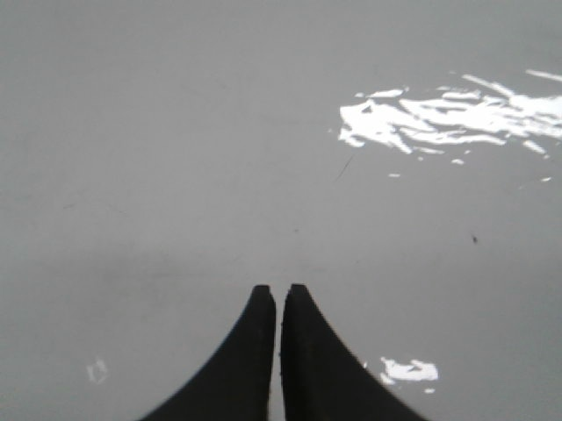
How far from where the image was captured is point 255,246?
18.3cm

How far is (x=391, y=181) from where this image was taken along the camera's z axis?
0.189m

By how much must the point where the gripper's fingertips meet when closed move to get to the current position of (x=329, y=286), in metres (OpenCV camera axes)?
(0.020, 0.005, 0.059)

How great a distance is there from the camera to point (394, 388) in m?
0.165

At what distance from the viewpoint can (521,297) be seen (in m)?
0.172

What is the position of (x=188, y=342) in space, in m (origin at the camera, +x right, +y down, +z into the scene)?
(-0.037, 0.059, 0.173)

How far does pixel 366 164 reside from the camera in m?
0.192

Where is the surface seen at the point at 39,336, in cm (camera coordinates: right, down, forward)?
(-9.9, 5.9, 17.9)

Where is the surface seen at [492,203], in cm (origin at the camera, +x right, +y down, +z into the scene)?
(9.0, 0.5, 18.6)

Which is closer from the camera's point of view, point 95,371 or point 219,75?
point 95,371

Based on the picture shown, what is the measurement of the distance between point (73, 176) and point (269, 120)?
9.3cm

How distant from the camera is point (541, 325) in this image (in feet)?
0.548

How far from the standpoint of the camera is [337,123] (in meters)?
0.200

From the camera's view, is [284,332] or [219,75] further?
[219,75]

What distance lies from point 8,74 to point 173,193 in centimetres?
11.5

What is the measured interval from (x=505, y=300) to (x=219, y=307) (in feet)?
0.371

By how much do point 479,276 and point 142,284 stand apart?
138mm

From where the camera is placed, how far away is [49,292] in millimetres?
184

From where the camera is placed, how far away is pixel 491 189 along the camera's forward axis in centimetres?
18.8

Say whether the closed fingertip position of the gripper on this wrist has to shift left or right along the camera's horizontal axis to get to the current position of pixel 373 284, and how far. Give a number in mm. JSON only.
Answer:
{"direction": "right", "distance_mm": 37}

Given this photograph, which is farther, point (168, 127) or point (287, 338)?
point (168, 127)

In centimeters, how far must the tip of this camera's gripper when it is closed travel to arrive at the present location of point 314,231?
7.0

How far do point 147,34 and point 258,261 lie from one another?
5.33 inches

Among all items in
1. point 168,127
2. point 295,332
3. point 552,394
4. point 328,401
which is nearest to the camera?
point 328,401

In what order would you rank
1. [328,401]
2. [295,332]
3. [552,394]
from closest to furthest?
1. [328,401]
2. [295,332]
3. [552,394]

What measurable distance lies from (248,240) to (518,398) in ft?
0.383

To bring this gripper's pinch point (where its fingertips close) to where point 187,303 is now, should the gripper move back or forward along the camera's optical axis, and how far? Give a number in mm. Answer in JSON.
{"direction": "forward", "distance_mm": 61}
